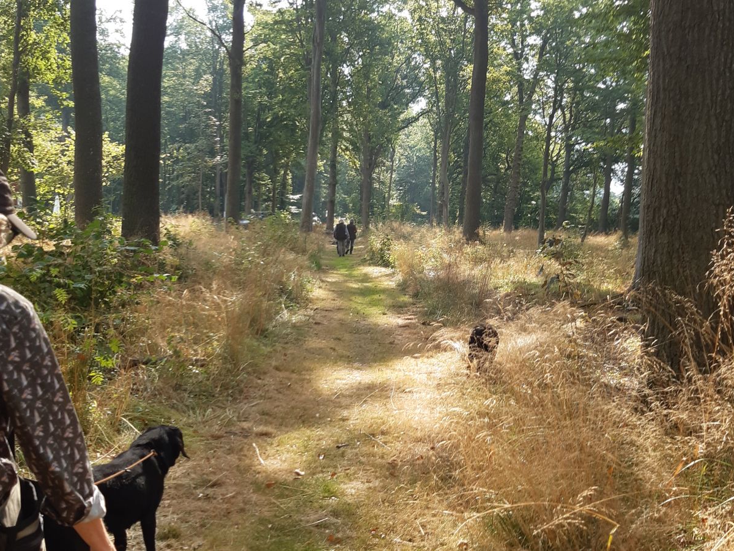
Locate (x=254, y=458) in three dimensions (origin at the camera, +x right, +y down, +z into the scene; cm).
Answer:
(-101, 164, 448)

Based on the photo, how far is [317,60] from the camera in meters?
20.5

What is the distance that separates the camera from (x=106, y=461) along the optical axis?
3908mm

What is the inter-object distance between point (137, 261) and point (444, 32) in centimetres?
2655

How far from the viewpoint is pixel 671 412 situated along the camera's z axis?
3.13 m

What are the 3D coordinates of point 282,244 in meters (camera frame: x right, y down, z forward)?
(-2.51, -0.92, 14.91)

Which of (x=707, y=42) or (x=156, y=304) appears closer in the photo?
(x=707, y=42)

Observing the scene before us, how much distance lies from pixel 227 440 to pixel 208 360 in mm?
1370

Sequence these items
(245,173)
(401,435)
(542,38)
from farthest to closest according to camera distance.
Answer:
(245,173), (542,38), (401,435)

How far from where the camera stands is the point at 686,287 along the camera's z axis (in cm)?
402

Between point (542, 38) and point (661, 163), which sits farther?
point (542, 38)

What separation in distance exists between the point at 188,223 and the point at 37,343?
47.3ft

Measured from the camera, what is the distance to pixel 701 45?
4049 mm

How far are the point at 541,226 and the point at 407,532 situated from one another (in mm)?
21993

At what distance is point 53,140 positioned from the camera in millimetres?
20365

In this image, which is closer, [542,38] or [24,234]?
[24,234]

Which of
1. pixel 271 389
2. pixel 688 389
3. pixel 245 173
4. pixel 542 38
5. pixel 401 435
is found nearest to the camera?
pixel 688 389

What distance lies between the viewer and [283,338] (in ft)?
25.8

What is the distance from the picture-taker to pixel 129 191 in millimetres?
8381

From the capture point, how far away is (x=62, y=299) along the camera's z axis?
4.80m

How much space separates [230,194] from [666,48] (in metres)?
14.9

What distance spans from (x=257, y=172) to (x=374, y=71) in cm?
1634

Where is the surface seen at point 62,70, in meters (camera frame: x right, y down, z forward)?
(-10.09, -6.80, 16.61)
